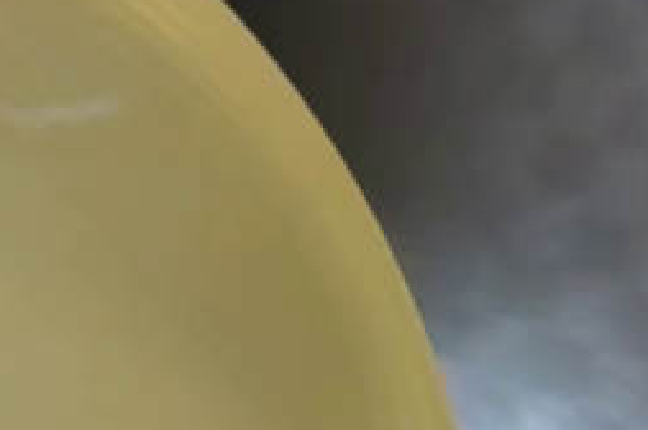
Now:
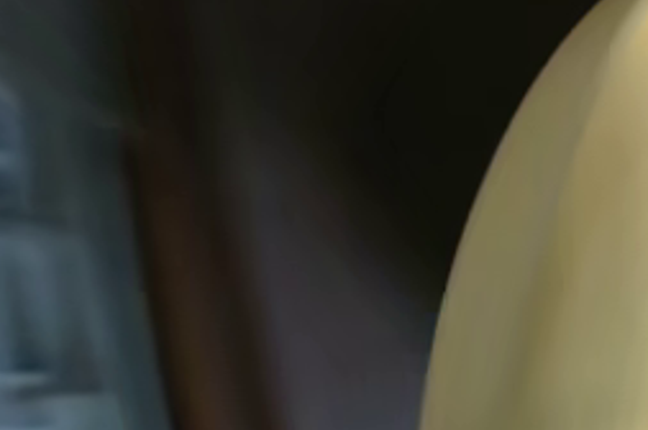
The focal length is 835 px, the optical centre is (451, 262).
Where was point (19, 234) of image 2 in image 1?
out of view
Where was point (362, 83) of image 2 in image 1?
out of view
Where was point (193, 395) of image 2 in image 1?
out of view
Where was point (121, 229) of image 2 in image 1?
out of view
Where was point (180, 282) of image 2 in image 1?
out of view
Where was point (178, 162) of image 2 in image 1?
out of view
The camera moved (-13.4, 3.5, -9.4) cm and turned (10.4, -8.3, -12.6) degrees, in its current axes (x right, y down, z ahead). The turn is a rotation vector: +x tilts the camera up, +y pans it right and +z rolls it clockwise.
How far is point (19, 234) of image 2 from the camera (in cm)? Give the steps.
In image 1: out of view, so can't triangulate
Depth ≈ 24.0 cm
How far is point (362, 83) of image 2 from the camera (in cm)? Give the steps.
In image 1: out of view, so can't triangulate
Depth ≈ 24.8 cm
